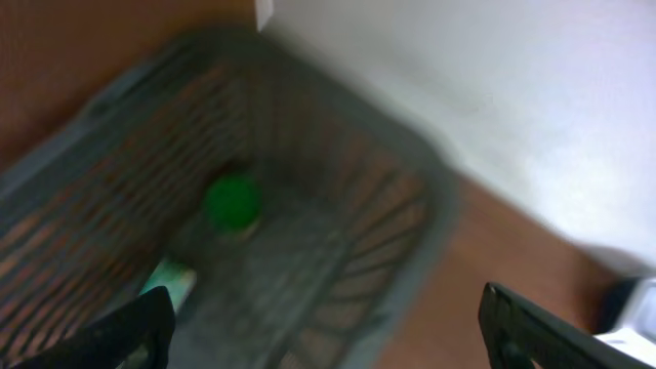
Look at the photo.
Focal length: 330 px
Input: to reach the basket seen at (303, 292) do the jaws go right?
Output: no
Input: Compute the distance along the gripper's forward axis from the finger tips to the basket seen at (303, 292). Report lengths in centimetres. Just the number.
Output: 28.8
